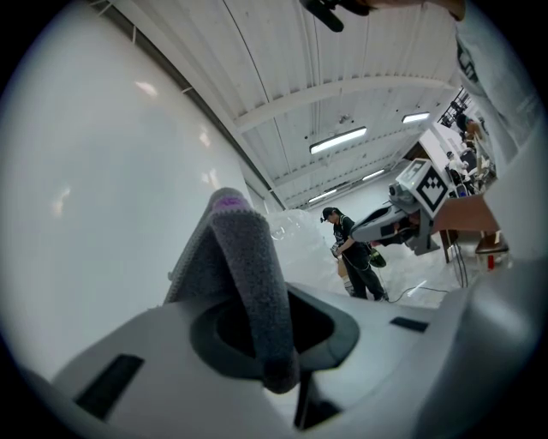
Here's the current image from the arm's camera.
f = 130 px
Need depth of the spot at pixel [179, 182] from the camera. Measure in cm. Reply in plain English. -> That's 46.4 cm.
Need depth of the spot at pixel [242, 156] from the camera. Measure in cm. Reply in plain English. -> That's 179.2 cm.
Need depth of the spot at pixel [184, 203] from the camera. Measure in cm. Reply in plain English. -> That's 45.6 cm.
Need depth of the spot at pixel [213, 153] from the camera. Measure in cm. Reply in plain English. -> That's 90.3 cm.
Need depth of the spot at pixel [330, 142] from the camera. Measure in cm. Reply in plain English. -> That's 184.6 cm.
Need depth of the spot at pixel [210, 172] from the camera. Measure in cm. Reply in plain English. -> That's 74.7 cm.
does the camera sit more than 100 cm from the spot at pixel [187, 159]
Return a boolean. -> False
